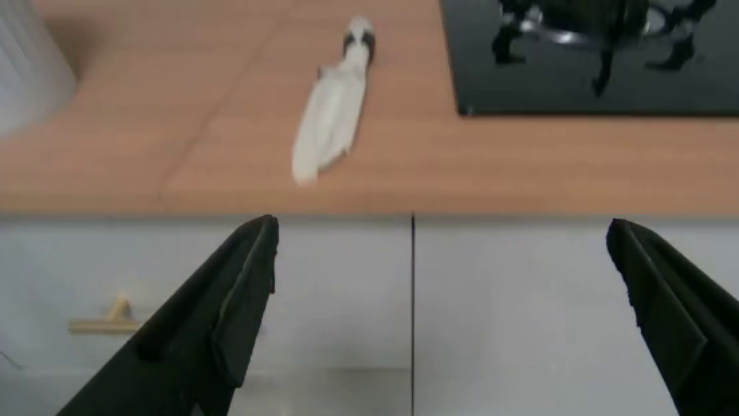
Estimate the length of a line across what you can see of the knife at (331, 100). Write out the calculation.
Physical size ≈ 3.5 cm
Endpoints: (310, 94), (361, 110)
Size in the image = √((361 − 310)² + (110 − 94)²) = 53 px
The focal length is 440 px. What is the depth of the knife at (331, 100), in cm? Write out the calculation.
Distance from the camera = focal length × physical size ÷ size in the image = 440 × 3.5 ÷ 53 = 29.1 cm
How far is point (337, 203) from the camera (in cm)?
24.3
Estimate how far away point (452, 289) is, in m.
0.316
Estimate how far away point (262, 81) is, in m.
0.340
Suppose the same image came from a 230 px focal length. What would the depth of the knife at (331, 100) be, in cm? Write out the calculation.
Distance from the camera = focal length × physical size ÷ size in the image = 230 × 3.5 ÷ 53 = 15.2 cm
